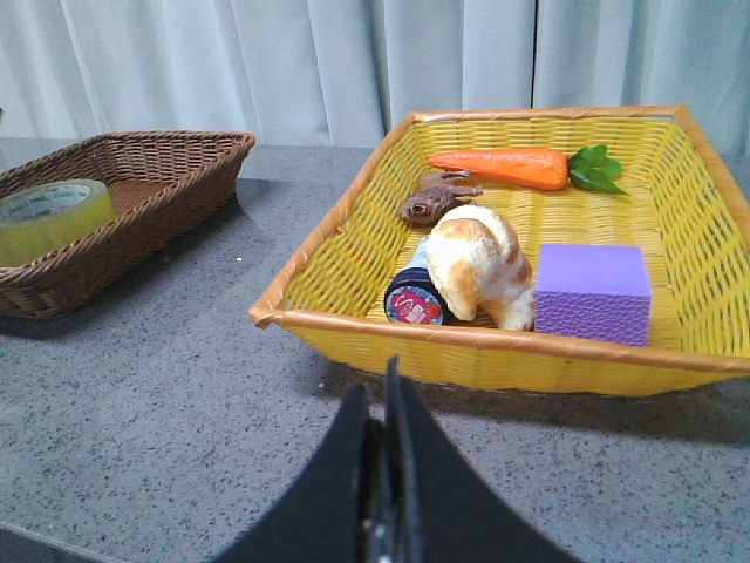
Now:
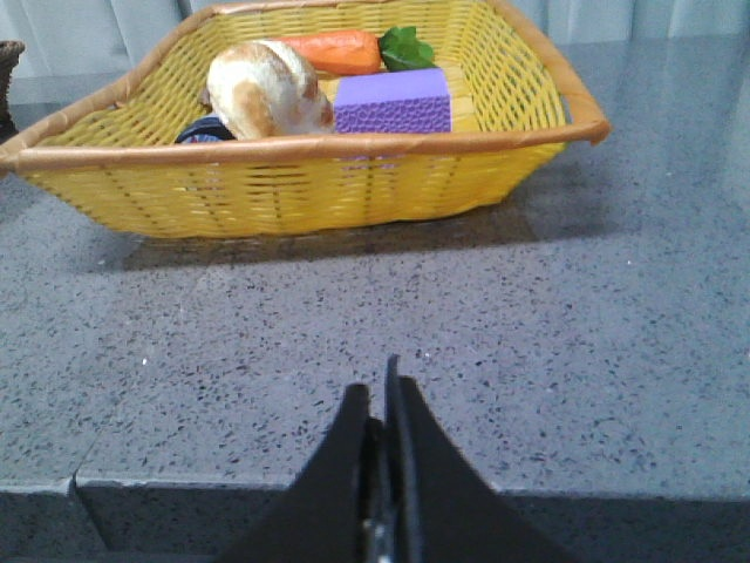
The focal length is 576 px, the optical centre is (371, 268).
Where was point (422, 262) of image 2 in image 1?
[606, 447]
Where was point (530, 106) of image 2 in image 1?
[729, 290]
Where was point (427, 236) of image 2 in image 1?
[611, 413]
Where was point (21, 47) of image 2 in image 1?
[253, 141]
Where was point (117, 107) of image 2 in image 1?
[338, 232]
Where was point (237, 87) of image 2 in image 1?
[453, 265]
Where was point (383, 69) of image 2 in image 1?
[570, 189]
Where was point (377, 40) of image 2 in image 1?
[567, 160]
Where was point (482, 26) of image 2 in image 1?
[678, 157]
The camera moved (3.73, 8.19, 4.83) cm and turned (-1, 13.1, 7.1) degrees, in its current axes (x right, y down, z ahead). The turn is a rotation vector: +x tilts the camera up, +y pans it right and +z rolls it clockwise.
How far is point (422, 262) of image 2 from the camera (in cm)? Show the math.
In image 1: (606, 447)
Lens distortion: small
With the camera's turn undone = (606, 447) rotated by (1, -13.1, -7.1) degrees = (481, 404)
Disparity in y = 404 - 262 = 142 px
Pixels from centre = 404 - 268 = 136 px
Depth = (focal length * move down - pixels from centre * move ahead) / disparity = (576 * 8.19 - 136 * 4.83) / 142 = (4717.44 - 656.88) / 142 = 4060.56 / 142 = 28.6 cm
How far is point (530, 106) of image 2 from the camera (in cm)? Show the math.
In image 1: (729, 290)
Lens distortion: small
With the camera's turn undone = (729, 290) rotated by (1, -13.1, -7.1) degrees = (566, 246)
Disparity in y = 246 - 106 = 140 px
Pixels from centre = 246 - 268 = -22 px
Depth = (focal length * move down - pixels from centre * move ahead) / disparity = (576 * 8.19 - (-22) * 4.83) / 140 = (4717.44 - (-106.26)) / 140 = 4823.7 / 140 = 34.5 cm
